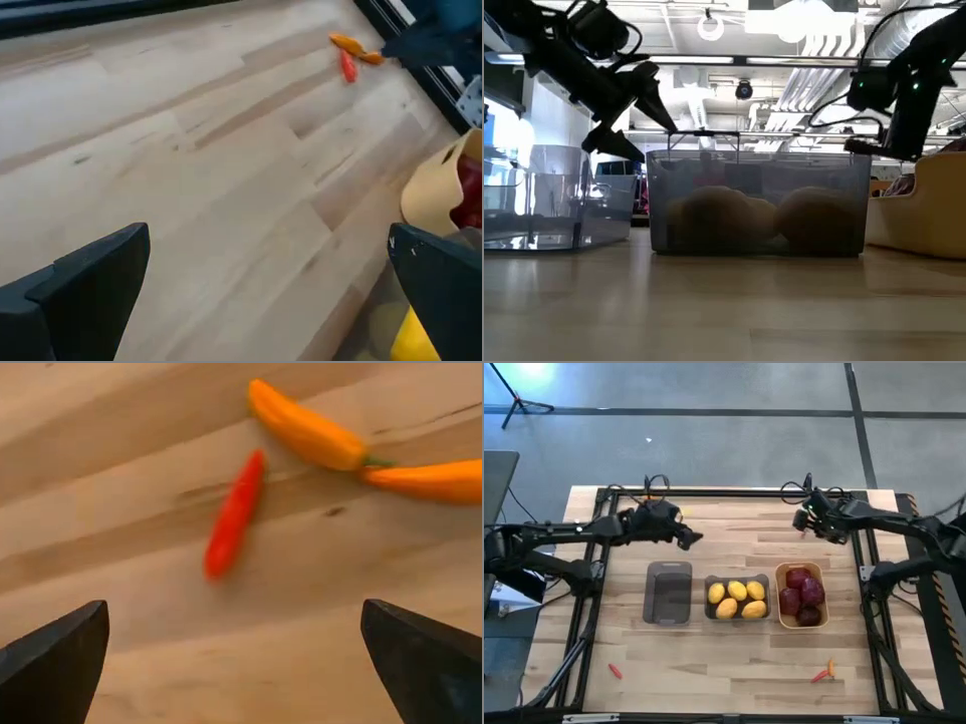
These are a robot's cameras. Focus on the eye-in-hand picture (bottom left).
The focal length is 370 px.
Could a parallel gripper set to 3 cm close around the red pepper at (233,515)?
Yes.
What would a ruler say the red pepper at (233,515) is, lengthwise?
Approximately 5.9 cm.
